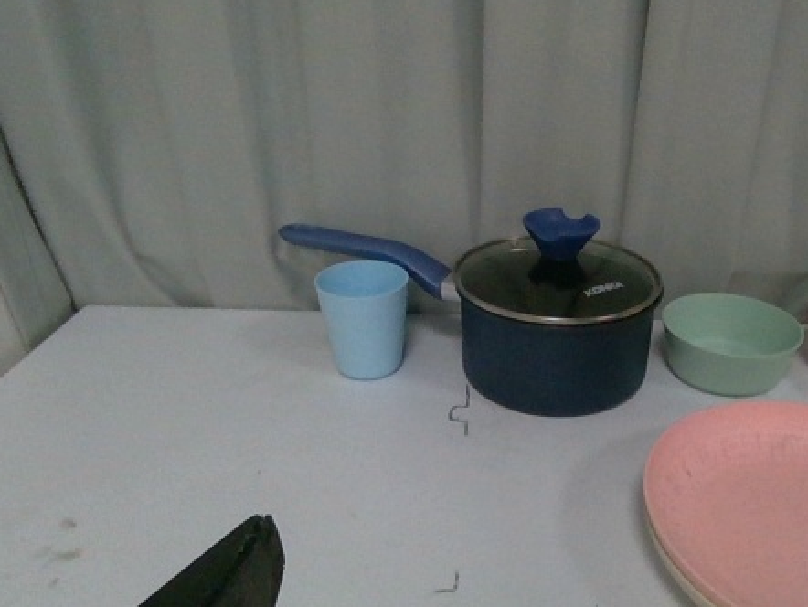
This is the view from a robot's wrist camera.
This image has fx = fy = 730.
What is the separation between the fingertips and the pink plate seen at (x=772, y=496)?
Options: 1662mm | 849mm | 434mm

434mm

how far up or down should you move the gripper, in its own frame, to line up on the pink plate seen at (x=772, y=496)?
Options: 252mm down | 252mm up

252mm down

